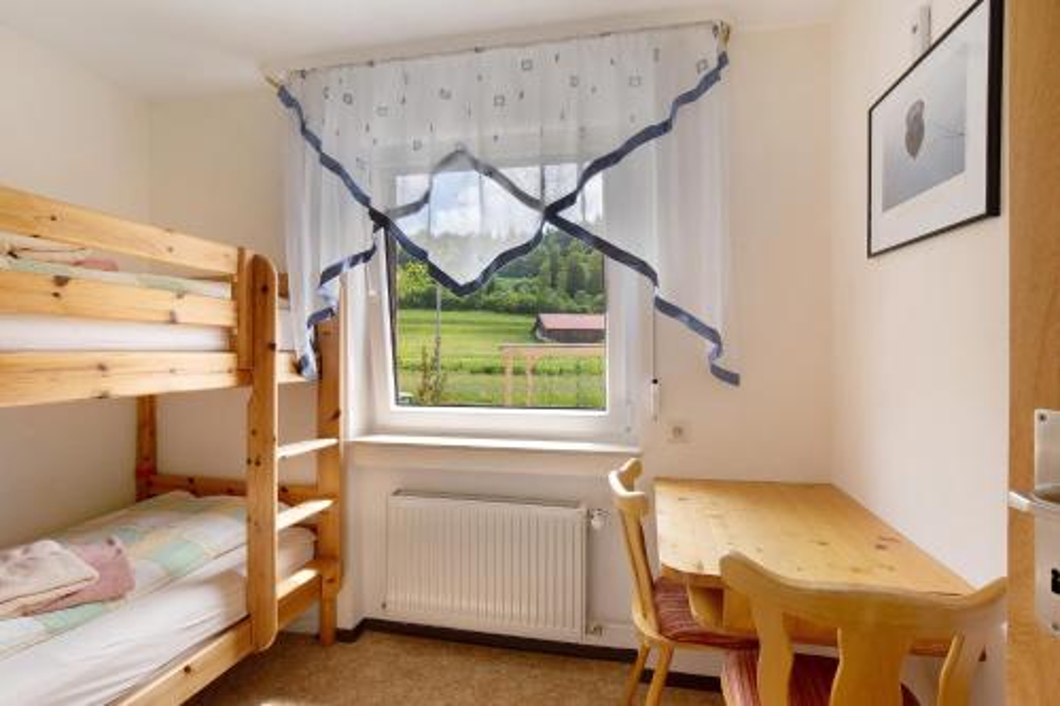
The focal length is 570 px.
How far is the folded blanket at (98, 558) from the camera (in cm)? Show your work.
Endpoints: (24, 613), (128, 593)
Real span ≈ 30.9 cm
Span in the image = √((128 − 24)² + (613 − 593)²) = 106 px
Depth = focal length × real span / span in the image = 570 × 30.9 / 106 = 166.2 cm
